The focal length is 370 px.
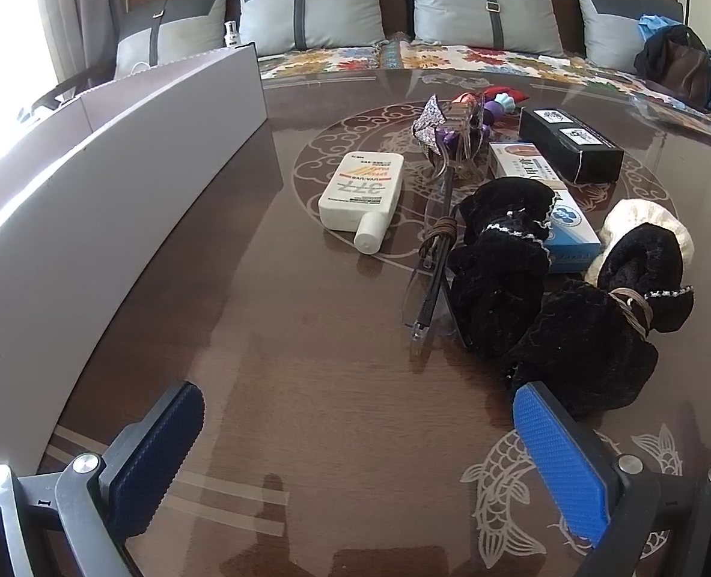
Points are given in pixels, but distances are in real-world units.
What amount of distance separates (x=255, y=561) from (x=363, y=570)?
41mm

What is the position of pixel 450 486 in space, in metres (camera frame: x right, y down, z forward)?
(0.037, 0.078, 0.127)

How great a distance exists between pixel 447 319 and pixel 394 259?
5.3 centimetres

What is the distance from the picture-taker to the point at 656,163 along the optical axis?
0.30m

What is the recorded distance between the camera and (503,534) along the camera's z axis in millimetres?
110

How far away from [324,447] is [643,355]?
0.14 meters

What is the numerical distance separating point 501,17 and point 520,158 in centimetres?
113.7

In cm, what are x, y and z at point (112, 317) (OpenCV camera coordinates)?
(-15.7, 2.0, 20.2)

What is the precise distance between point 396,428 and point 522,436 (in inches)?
2.28

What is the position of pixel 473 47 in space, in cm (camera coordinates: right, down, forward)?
(40.5, -82.3, 102.6)

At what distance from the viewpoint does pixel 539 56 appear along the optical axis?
0.97 meters

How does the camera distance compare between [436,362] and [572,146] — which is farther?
[572,146]

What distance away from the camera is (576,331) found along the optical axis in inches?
4.84

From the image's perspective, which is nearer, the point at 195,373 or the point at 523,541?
the point at 523,541

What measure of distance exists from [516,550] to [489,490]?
2.8cm

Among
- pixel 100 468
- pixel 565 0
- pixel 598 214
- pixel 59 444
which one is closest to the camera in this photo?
pixel 100 468

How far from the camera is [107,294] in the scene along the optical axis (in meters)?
0.19

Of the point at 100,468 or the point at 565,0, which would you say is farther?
the point at 565,0

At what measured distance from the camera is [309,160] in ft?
1.05

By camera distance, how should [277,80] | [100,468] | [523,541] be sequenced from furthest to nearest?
[277,80] → [523,541] → [100,468]

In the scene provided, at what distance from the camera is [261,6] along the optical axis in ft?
3.35

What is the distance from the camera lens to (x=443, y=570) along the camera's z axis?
104mm

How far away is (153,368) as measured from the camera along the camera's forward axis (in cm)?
17.6
